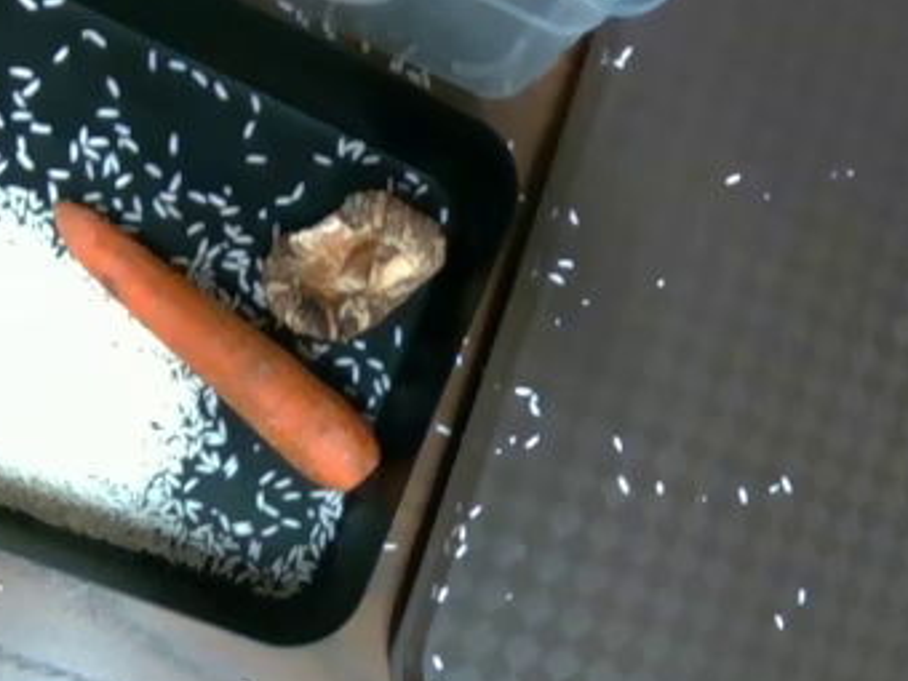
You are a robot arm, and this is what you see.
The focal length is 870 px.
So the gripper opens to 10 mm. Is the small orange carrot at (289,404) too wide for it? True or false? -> True.
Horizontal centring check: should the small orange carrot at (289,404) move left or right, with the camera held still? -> Right.
